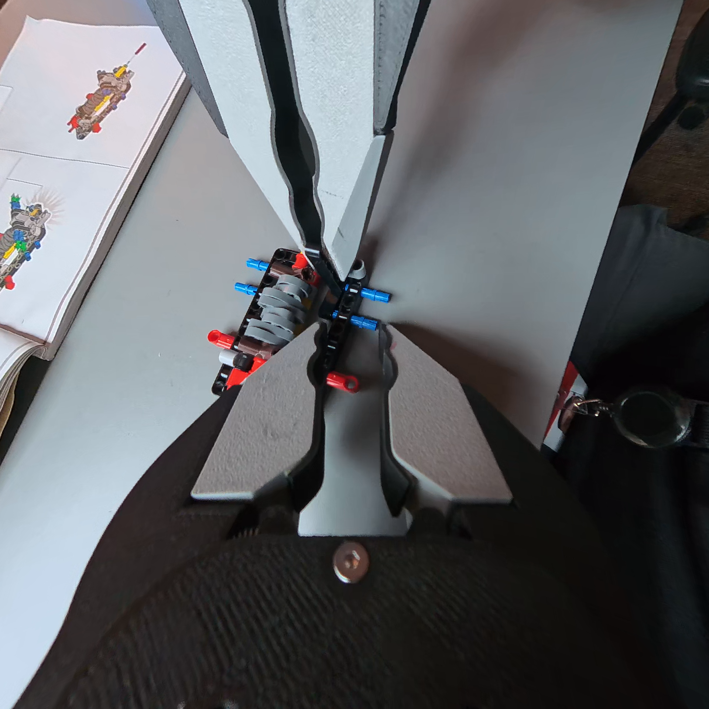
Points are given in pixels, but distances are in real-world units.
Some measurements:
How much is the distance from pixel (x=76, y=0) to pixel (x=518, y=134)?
0.426 meters
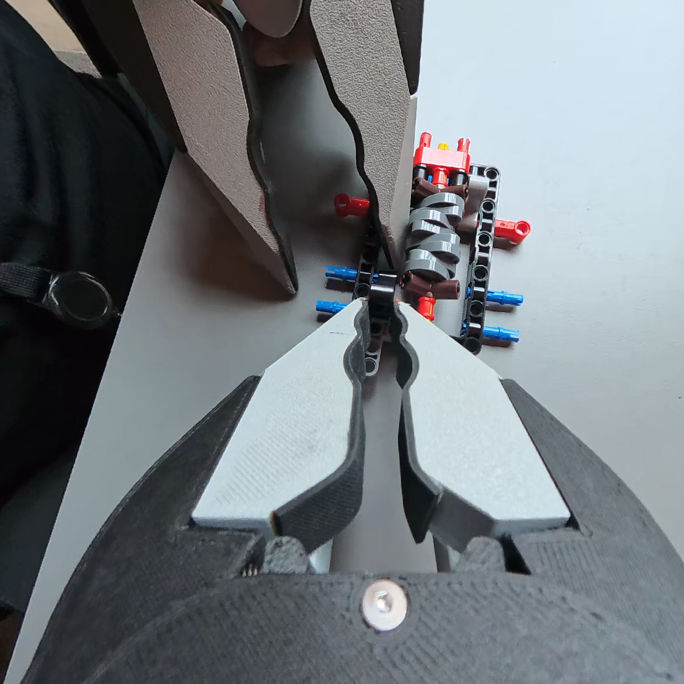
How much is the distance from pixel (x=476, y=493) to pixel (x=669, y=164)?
0.202 meters
